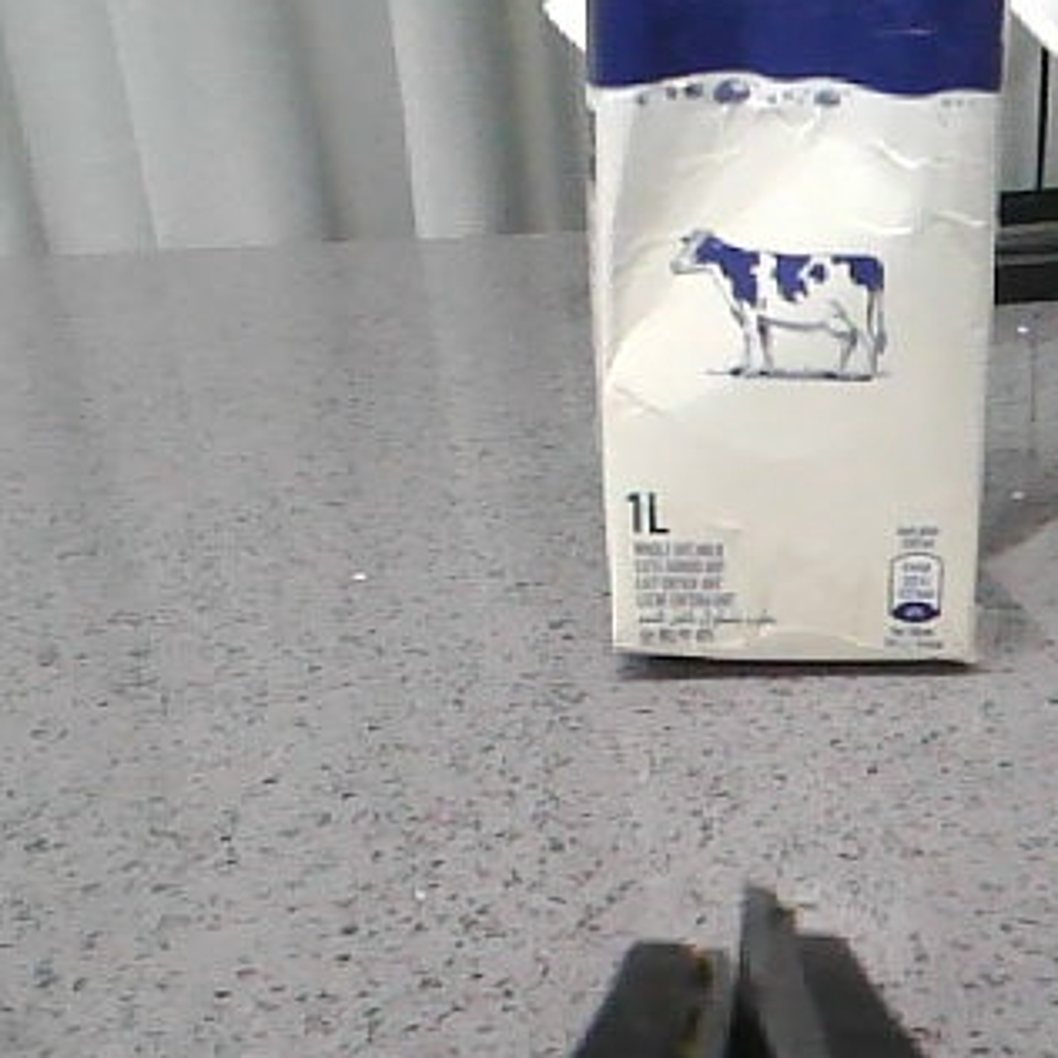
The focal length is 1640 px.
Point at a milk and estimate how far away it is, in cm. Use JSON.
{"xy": [795, 92], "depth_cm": 28.5}
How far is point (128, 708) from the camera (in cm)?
33.9
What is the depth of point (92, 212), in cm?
75.6
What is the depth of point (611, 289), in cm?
30.4
